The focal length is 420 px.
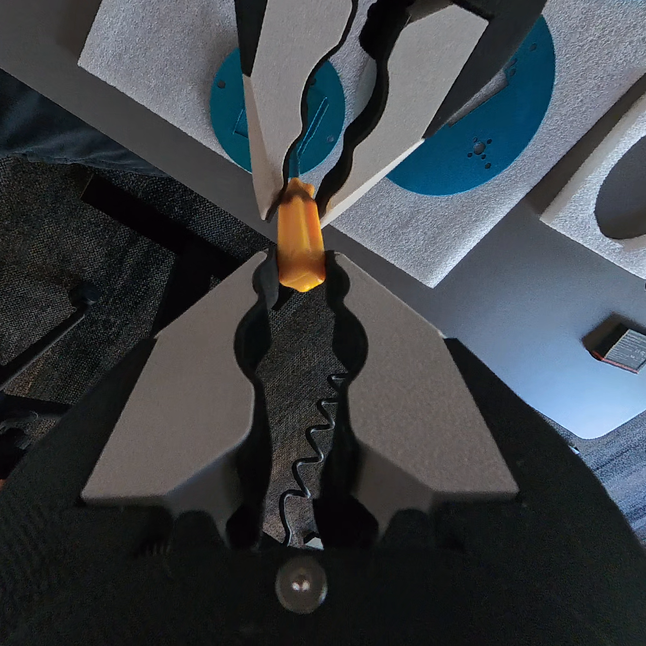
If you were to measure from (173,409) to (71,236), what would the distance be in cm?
110.9

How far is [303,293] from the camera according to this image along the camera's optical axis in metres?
1.18

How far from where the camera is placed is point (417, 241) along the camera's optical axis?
315 millimetres

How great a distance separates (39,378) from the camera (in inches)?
49.41

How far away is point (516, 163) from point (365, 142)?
18.4 cm

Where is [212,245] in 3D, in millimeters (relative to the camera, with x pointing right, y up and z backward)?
(-278, 199, -1025)

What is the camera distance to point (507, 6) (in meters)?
0.12

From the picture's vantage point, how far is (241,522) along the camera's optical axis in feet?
1.66

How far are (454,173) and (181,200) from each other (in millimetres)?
828

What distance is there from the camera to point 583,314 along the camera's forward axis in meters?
0.39

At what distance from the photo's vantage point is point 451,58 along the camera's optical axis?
13.1 cm

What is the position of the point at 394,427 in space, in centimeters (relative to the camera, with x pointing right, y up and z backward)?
(1.2, -1.8, -7.7)

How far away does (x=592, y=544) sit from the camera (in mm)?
62

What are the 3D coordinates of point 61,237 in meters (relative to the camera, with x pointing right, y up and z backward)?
(-0.638, 0.215, -0.987)

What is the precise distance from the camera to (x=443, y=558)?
0.183 feet

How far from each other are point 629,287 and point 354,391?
395 mm
